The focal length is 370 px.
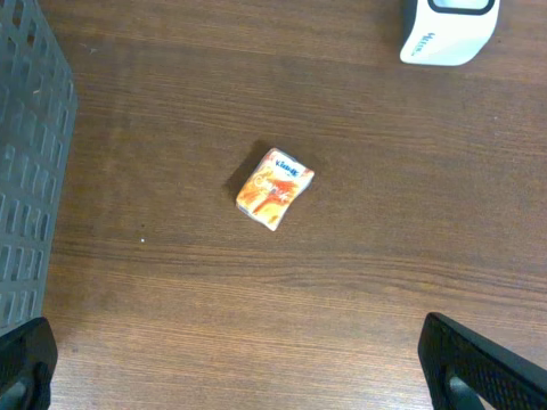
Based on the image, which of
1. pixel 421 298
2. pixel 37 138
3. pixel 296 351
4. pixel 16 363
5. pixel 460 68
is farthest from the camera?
pixel 460 68

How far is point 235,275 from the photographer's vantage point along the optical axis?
0.400 meters

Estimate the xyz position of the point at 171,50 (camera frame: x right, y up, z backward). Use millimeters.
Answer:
(-126, 190, -446)

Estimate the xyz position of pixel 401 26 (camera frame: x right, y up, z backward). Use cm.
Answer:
(16.3, 22.8, -48.7)

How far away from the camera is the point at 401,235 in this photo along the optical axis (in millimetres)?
431

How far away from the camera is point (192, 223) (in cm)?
40.5

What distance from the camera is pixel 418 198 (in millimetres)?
442

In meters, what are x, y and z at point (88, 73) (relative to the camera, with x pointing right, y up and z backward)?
(-0.224, 0.159, -0.427)

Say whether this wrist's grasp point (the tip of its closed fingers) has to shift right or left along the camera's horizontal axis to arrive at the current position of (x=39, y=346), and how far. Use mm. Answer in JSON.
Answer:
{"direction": "left", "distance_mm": 47}

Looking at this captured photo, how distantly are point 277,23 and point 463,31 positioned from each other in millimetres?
212

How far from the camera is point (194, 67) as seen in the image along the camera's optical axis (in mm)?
444

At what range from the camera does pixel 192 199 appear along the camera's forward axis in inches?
16.17

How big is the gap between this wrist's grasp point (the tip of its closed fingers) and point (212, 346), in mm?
314

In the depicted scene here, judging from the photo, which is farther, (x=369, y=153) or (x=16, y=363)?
(x=369, y=153)

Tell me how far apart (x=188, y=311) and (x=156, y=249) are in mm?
75

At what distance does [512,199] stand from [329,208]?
8.52 inches

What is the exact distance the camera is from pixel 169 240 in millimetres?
398

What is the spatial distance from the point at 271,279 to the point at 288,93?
0.221 meters

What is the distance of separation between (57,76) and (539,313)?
22.37 inches

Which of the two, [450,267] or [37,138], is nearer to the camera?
[37,138]

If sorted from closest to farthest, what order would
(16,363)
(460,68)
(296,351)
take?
1. (16,363)
2. (296,351)
3. (460,68)

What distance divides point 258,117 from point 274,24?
0.425 feet

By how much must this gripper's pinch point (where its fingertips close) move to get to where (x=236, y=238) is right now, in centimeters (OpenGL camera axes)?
(-3.2, -0.3, -31.3)

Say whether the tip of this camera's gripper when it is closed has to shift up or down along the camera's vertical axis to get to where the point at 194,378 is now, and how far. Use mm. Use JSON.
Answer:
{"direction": "down", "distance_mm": 145}

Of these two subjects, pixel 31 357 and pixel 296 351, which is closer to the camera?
pixel 31 357

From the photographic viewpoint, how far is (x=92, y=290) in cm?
37.8

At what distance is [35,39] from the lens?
0.961 feet
